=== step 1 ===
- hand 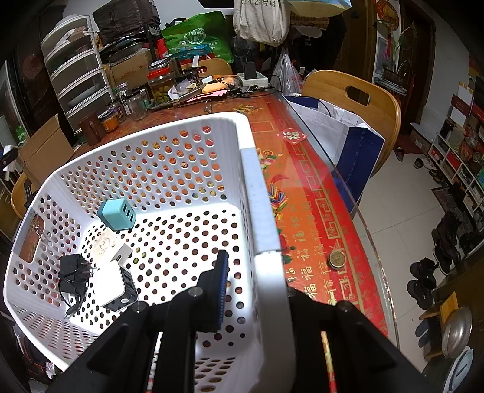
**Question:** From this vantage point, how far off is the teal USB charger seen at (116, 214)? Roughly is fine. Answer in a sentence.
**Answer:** As far as I can tell, the teal USB charger seen at (116, 214) is 0.20 meters from the camera.

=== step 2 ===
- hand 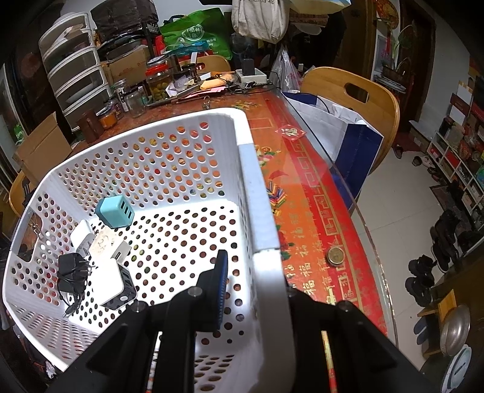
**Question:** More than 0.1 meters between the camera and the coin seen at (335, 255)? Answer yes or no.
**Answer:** yes

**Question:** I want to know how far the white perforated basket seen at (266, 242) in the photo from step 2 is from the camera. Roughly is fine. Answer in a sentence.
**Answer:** The camera is separated from the white perforated basket seen at (266, 242) in the photo from step 2 by 0.07 meters.

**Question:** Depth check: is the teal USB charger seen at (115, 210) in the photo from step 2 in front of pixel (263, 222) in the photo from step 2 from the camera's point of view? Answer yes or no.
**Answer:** no

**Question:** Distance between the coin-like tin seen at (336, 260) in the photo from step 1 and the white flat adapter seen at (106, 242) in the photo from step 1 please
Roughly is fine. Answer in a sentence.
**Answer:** The 3D distance between the coin-like tin seen at (336, 260) in the photo from step 1 and the white flat adapter seen at (106, 242) in the photo from step 1 comes to 0.28 meters.

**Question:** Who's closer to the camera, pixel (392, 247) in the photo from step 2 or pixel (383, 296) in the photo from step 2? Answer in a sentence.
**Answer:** From the camera's viewpoint, the closer of pixel (392, 247) in the photo from step 2 and pixel (383, 296) in the photo from step 2 is pixel (383, 296) in the photo from step 2.

